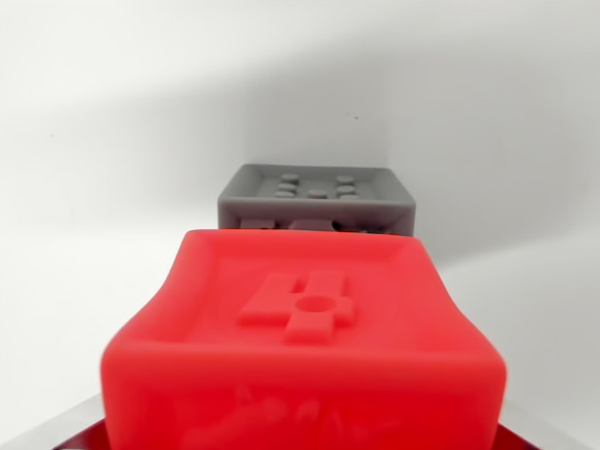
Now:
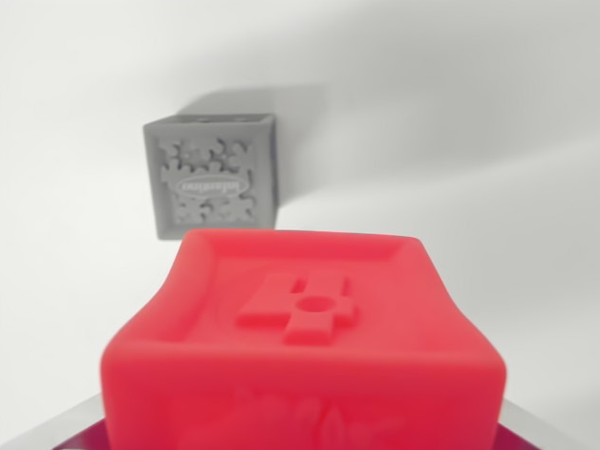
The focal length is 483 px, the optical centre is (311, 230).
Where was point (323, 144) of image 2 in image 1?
[452, 215]
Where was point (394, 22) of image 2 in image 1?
[580, 49]
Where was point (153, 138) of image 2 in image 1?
[232, 217]
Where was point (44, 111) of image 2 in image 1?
[57, 147]
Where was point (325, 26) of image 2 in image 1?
[478, 48]
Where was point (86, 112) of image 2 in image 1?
[118, 152]
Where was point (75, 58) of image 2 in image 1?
[108, 76]
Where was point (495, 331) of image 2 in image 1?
out of view
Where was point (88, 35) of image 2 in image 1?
[128, 43]
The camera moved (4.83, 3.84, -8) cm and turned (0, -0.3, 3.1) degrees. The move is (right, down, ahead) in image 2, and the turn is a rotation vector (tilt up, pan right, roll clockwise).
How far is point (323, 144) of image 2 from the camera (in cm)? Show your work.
Same point in image 1: (452, 215)
Lens distortion: small
Corrected for the turn = (452, 215) rotated by (0, 0.3, -3.1) degrees = (454, 207)
Disparity in x = 454 - 323 = 131 px
Pixels from centre = 454 - 311 = 143 px
Depth = (focal length * move right - pixels from centre * move ahead) / disparity = (483 * 4.83 - 143 * (-8)) / 131 = (2332.89 - (-1144)) / 131 = 3476.89 / 131 = 26.5 cm
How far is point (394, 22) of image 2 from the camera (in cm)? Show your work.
Same point in image 1: (580, 49)
Lens distortion: small
Corrected for the turn = (580, 49) rotated by (0, 0.3, -3.1) degrees = (573, 34)
Disparity in x = 573 - 394 = 179 px
Pixels from centre = 573 - 311 = 262 px
Depth = (focal length * move right - pixels from centre * move ahead) / disparity = (483 * 4.83 - 262 * (-8)) / 179 = (2332.89 - (-2096)) / 179 = 4428.89 / 179 = 24.7 cm
